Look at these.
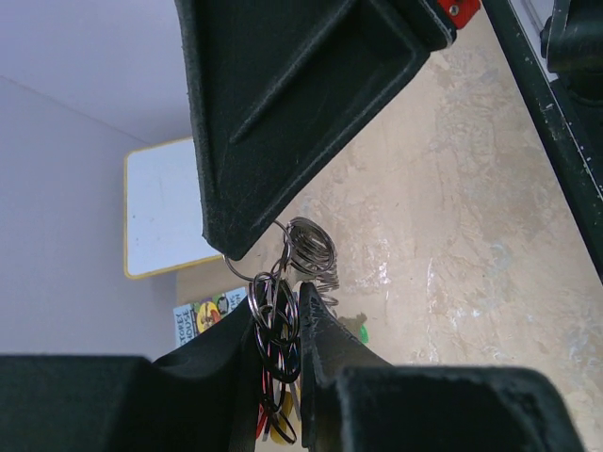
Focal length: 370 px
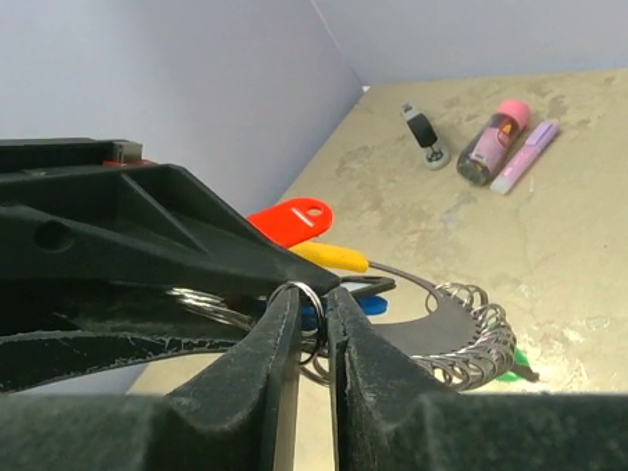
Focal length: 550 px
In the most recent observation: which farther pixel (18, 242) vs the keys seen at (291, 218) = The keys seen at (291, 218)
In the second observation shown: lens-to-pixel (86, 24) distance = 741 millimetres
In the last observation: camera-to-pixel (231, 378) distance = 86 millimetres
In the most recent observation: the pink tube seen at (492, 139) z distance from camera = 690 millimetres
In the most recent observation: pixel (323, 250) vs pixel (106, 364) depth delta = 36 millimetres
